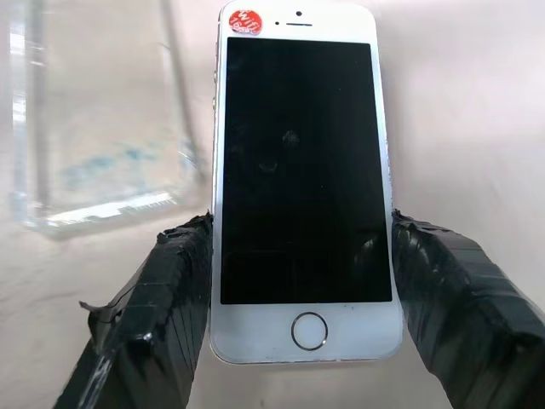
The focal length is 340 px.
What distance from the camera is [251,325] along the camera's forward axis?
0.301 ft

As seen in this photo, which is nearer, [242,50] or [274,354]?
[274,354]

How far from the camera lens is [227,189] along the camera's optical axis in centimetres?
10.0

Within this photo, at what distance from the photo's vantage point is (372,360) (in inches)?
3.94

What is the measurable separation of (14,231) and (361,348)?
4.60 inches

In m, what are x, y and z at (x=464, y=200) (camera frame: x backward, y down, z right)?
(-0.115, -0.001, 0.068)

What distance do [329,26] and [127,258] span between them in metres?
0.104

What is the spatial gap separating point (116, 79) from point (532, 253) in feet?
0.522

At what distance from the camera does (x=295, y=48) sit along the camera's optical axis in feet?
0.372

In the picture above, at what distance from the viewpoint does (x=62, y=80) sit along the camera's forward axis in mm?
128

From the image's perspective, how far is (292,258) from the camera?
9.6 centimetres

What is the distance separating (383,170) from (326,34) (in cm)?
5.2

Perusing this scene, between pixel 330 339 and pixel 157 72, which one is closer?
pixel 330 339

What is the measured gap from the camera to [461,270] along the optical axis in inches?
2.53

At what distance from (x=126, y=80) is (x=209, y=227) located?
73 millimetres

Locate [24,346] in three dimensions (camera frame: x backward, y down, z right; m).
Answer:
(-0.100, 0.043, -0.074)

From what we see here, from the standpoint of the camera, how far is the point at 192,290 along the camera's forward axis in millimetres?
72

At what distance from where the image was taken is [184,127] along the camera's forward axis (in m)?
0.124

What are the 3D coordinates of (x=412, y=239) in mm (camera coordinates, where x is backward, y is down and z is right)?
(-85, 9, 37)

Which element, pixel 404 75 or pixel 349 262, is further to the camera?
pixel 404 75

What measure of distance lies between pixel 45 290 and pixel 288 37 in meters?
0.115
